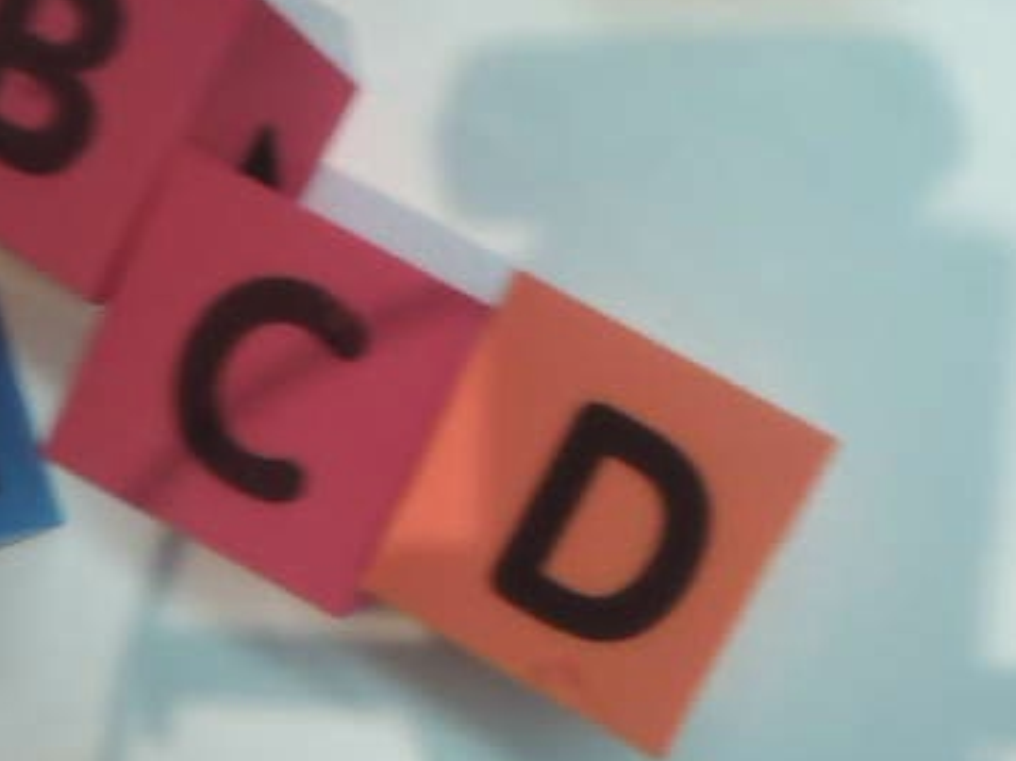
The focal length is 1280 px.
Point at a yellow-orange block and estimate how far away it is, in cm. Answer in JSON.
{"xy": [587, 527], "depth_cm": 17.7}
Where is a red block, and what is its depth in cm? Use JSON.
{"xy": [46, 52], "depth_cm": 18.3}
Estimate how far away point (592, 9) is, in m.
0.221
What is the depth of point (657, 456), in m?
0.175
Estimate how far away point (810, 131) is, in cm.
21.7
